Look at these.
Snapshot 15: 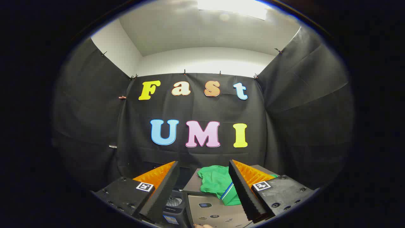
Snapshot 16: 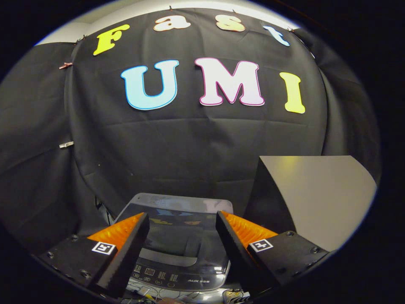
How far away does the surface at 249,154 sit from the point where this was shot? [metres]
0.74
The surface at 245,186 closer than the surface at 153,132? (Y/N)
N
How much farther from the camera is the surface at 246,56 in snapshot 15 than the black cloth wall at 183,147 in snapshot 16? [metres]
1.02
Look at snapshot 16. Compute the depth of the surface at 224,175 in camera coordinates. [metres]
0.77
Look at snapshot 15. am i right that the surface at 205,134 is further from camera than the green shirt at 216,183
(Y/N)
Y
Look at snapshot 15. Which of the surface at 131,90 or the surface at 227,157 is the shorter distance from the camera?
surface at 227,157
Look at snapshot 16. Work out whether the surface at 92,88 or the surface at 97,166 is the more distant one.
surface at 97,166
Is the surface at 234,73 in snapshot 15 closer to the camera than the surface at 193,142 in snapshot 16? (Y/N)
N
